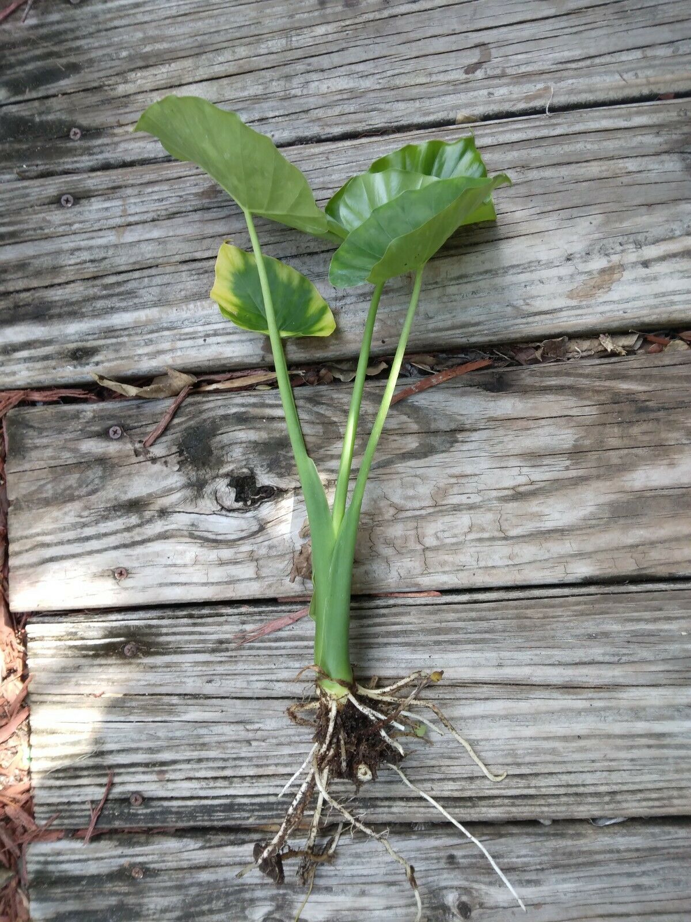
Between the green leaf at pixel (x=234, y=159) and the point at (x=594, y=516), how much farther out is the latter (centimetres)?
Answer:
7.3
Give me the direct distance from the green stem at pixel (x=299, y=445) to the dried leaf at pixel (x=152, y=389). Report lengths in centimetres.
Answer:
13.7
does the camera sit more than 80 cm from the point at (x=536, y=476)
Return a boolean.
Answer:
False
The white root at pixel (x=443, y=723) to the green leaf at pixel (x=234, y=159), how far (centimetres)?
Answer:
38.7
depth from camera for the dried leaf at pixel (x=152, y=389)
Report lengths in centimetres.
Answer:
58.0
